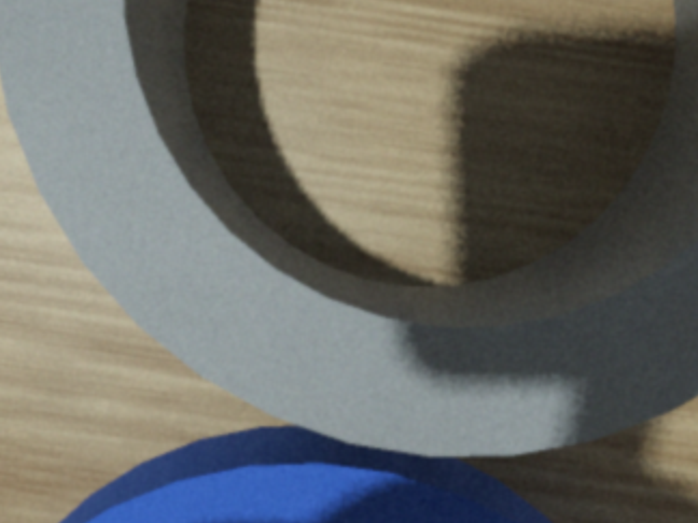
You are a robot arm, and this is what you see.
(1) Work out how far the spot at <442, 74> is from the camera's viewpoint. A rough figure will do.
Solution: 6in from the camera.
(2) What's the depth to the spot at <11, 216>? A rough figure will do.
Solution: Close to 6in.
(3) I'd like the distance from the camera to the spot at <496, 91>. A rough figure will do.
Solution: 6in or so.
(4) Checking: how far is the spot at <24, 491> from my camera right now? A rough figure will do.
Solution: Roughly 6in from the viewpoint.
(5) I'd like the distance from the camera to the spot at <334, 263>. A rough figure will do.
Solution: It's about 6in away.
(6) Guess how far the spot at <218, 46> is from the lens. A rough figure will do.
Solution: 6in, roughly.
(7) depth from camera for the spot at <309, 504>
A rough figure will do.
Solution: About 6in.
